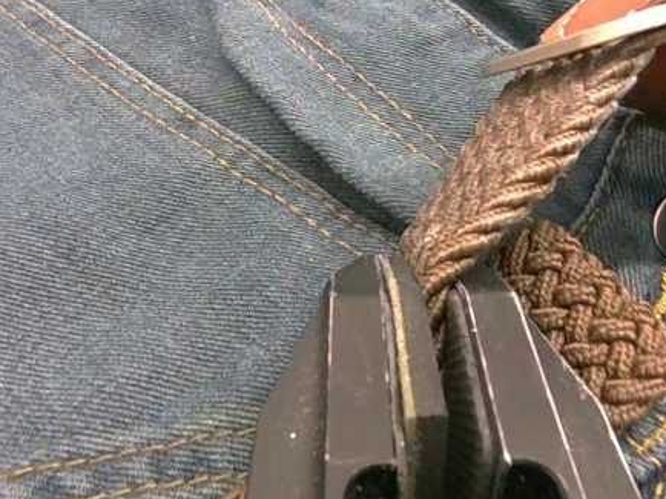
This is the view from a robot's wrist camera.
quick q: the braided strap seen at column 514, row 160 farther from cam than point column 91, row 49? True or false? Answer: false
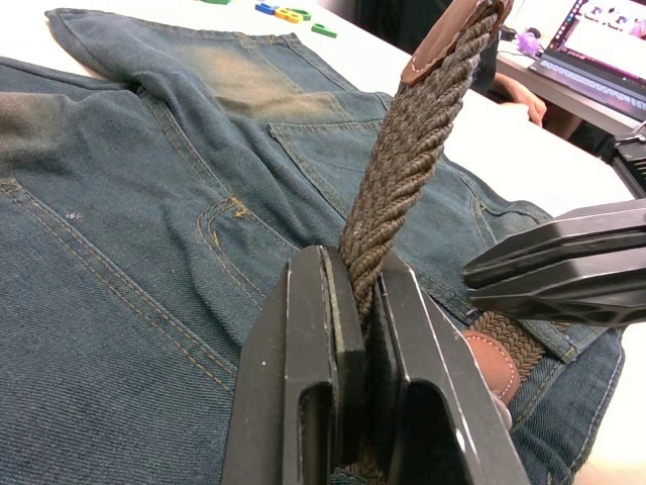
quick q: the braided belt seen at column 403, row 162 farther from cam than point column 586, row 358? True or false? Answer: false
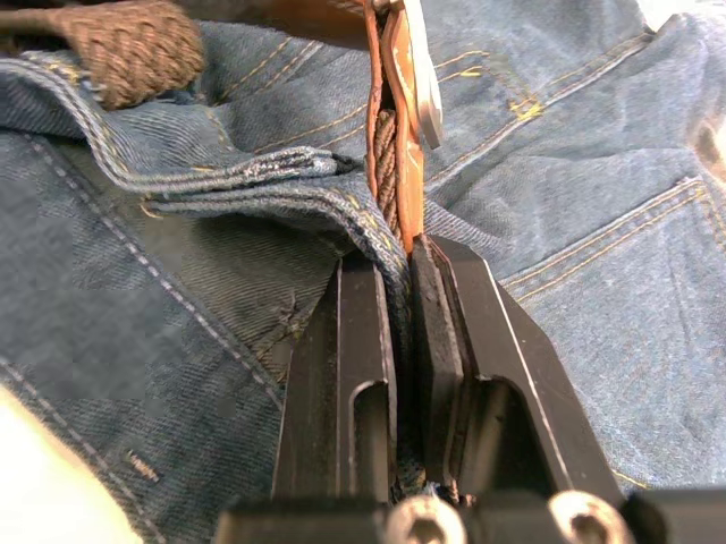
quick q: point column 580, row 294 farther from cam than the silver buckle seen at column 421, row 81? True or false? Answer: true
